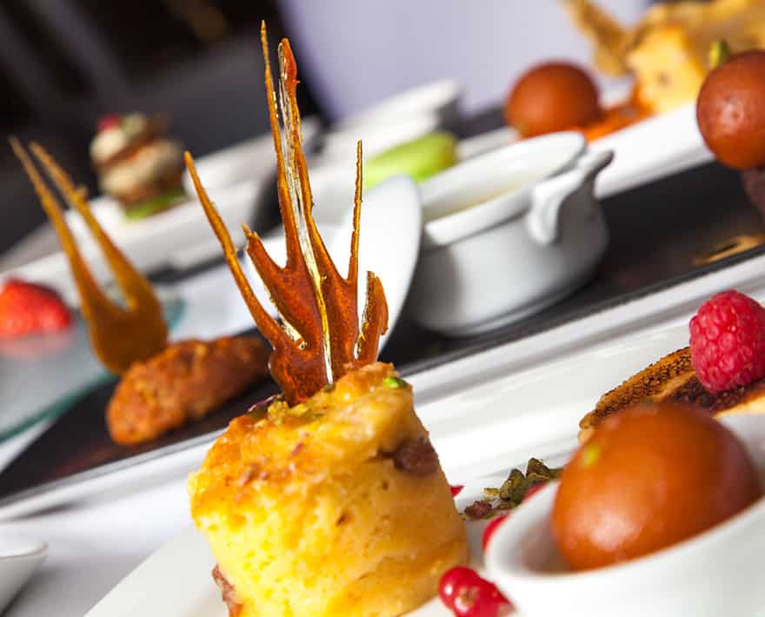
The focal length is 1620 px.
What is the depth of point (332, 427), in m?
0.34
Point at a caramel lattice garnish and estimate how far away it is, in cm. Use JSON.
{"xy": [306, 264], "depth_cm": 36.6}
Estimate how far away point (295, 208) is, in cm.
36.1
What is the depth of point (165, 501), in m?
0.46
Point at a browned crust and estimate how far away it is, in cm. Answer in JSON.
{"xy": [182, 385], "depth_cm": 48.5}
